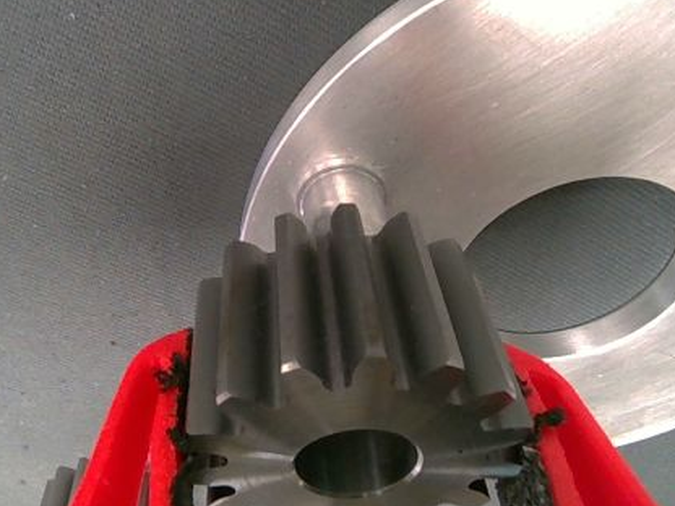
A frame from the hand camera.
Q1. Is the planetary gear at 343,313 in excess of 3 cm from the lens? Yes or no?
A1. Yes

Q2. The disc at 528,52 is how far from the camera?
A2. 9.9 cm

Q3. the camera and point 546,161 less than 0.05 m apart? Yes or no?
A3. No

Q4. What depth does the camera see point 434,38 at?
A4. 9.6 cm

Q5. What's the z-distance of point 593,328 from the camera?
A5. 15.1 cm

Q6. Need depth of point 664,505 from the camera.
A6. 21.2 cm

